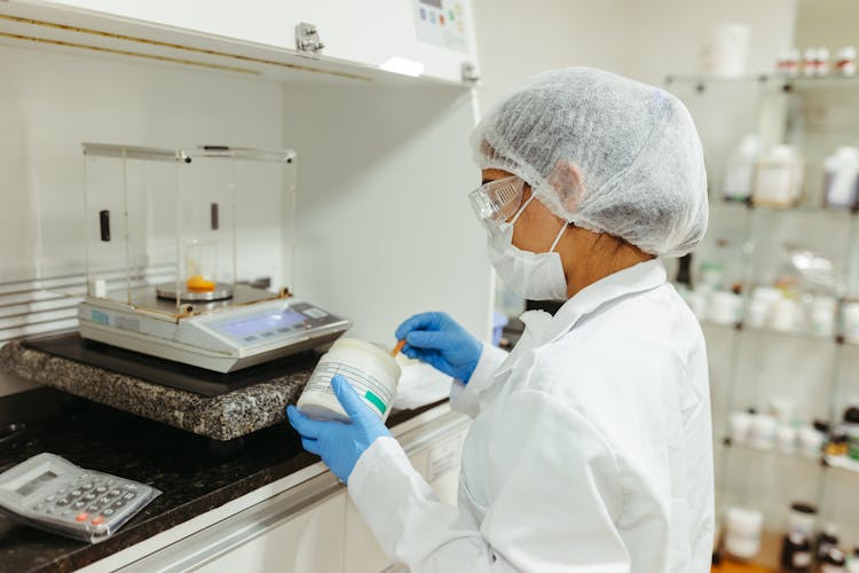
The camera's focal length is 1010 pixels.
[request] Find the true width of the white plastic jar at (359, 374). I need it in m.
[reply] 0.102 m
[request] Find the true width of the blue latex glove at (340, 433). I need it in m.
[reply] 0.093 m
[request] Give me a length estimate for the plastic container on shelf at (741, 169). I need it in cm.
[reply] 14.9 cm
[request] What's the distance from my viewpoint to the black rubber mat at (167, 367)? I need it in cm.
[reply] 117.1 cm
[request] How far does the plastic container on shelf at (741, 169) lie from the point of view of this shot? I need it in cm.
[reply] 216.9 cm
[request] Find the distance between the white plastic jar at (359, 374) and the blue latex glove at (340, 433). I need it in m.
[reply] 0.070 m
